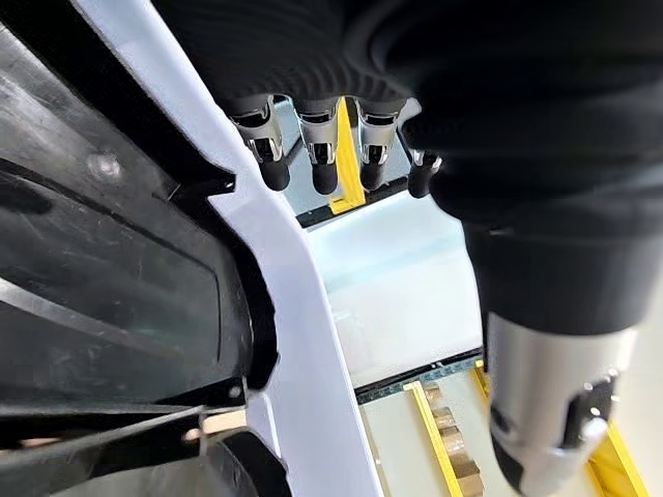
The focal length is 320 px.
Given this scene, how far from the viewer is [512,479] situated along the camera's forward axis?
93 millimetres

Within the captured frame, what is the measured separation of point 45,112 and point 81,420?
0.482 feet

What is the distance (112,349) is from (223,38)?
0.484ft

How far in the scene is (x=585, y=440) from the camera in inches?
3.07

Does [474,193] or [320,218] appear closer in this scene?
[474,193]

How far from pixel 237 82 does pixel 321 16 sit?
3.6 centimetres

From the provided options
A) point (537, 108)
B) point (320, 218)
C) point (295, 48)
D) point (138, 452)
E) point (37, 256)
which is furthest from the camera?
point (320, 218)

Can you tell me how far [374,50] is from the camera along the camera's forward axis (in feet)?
0.219

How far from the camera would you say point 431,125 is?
2.65 inches

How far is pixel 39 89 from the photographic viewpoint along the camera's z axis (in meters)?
0.150

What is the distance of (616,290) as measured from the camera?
0.200 ft

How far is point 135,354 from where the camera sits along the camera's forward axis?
16.8cm

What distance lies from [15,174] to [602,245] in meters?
0.199

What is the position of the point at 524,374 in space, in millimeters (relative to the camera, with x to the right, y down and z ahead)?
(43, 25, 76)

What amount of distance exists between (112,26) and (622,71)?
0.193 m

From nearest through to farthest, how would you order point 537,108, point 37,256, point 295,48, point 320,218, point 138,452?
point 537,108
point 295,48
point 138,452
point 37,256
point 320,218

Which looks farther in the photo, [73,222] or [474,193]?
[73,222]

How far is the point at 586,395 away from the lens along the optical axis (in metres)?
0.072

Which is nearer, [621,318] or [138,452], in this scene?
[621,318]

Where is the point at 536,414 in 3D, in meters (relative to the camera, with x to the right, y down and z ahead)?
(0.047, 0.035, 0.078)

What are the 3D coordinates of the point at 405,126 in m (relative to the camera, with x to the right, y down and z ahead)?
(0.016, -0.034, 0.079)

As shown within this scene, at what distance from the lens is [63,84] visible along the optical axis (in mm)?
162

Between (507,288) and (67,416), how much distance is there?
12.1 centimetres
